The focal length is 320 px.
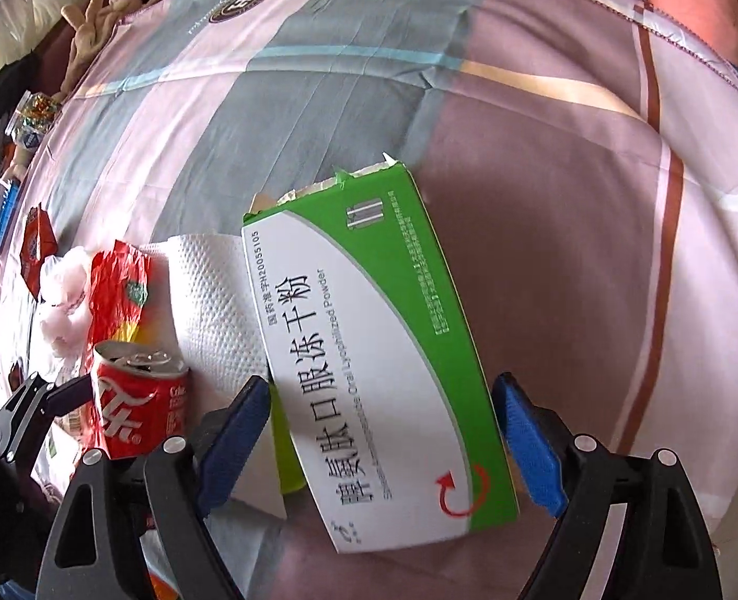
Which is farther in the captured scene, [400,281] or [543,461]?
[400,281]

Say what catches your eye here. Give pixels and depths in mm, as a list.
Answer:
- white paper towel (214,303): 124 mm

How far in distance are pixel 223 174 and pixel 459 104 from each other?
0.472ft

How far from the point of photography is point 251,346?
0.389 feet

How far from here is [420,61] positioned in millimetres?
158

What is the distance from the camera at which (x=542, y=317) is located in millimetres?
126

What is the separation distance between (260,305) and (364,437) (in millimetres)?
62

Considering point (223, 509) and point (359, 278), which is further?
point (223, 509)

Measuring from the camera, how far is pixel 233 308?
0.121 m

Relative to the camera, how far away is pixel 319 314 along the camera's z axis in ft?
0.368

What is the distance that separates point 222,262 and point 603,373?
0.572 feet

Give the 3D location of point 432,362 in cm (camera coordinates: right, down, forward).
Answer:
(2.1, 2.1, 10.3)

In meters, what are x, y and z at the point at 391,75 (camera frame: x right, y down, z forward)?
(0.012, -0.135, 0.160)

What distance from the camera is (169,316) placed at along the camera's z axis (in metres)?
0.155

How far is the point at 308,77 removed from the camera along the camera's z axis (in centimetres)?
17.2

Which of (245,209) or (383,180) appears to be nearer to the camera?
(383,180)

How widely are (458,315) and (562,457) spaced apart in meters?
0.057

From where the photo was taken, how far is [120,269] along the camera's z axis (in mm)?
165
